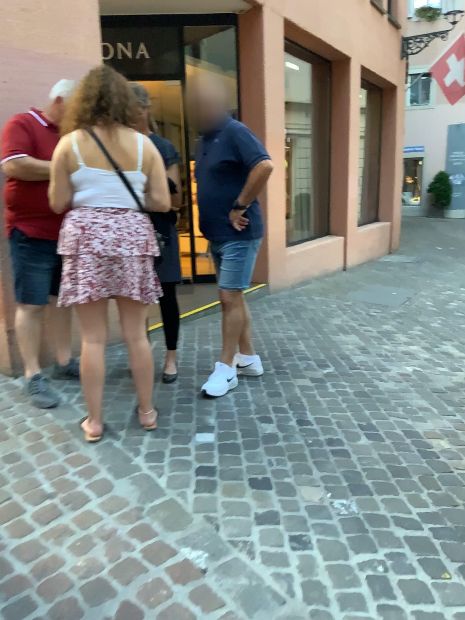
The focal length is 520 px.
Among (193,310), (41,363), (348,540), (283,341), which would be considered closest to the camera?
(348,540)

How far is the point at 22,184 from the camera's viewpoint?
8.68 ft

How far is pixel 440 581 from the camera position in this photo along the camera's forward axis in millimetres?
1542

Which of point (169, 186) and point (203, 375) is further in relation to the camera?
point (203, 375)

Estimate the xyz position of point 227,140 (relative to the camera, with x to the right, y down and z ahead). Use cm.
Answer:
(-2, -87, 278)

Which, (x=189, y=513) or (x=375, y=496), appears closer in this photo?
(x=189, y=513)

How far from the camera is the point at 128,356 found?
90.8 inches

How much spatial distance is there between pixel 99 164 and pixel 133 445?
122 cm

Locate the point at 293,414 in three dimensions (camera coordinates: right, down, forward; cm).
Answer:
(32, 57, 268)

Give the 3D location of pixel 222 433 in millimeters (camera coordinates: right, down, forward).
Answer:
(-41, 613, 2434)

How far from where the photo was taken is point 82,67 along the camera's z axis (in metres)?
3.27

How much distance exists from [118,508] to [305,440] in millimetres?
923

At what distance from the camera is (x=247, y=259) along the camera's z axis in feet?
9.57

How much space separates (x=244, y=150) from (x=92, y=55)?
55.3 inches

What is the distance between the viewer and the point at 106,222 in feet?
7.13

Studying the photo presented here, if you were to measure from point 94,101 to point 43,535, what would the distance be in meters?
1.67

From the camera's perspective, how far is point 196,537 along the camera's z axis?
1.69m

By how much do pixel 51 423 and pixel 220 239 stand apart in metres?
1.29

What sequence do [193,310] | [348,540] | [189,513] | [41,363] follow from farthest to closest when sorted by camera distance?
[193,310], [41,363], [189,513], [348,540]

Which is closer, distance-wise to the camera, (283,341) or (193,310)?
(283,341)

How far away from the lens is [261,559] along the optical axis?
1.60m

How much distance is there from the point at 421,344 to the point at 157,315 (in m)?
2.22

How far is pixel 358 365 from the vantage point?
11.6 feet
